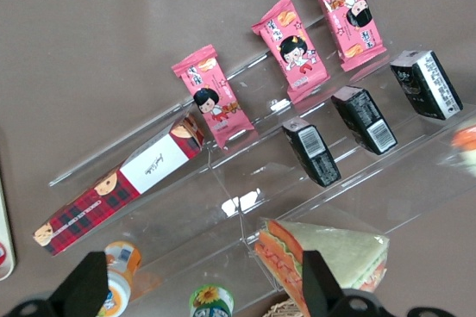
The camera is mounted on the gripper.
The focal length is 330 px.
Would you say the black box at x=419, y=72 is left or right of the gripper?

right

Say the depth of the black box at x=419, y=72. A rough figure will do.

34 cm

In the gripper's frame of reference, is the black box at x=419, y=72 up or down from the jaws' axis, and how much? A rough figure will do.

10 cm up

